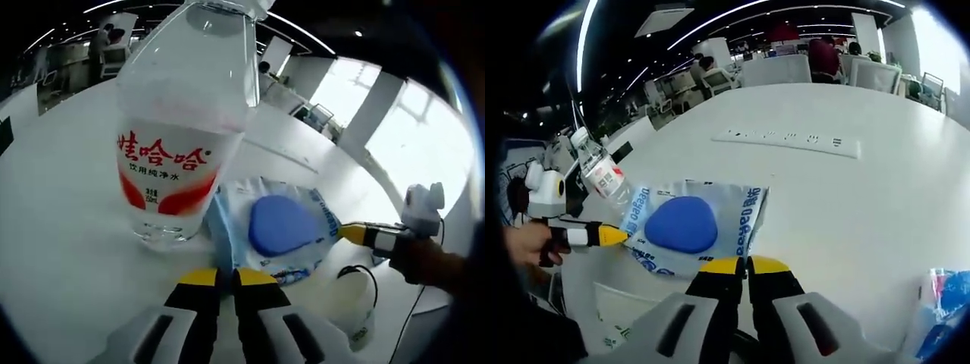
Prompt: Tell me how far into the scene pixel column 324, row 87 sits, measured from the camera. Answer in a sentence.
Response: The image puts pixel column 324, row 87 at a depth of 301.0 cm.

Prompt: Which one is farther, camera-wise: pixel column 259, row 146 or pixel column 346, row 79? Answer in a sentence.
Response: Seen from the camera, of pixel column 259, row 146 and pixel column 346, row 79 the further one is pixel column 346, row 79.

Prompt: Who's farther from the camera here, pixel column 351, row 100 or pixel column 245, row 272? Answer in a sentence.
Response: Of pixel column 351, row 100 and pixel column 245, row 272, the more distant from the viewpoint is pixel column 351, row 100.

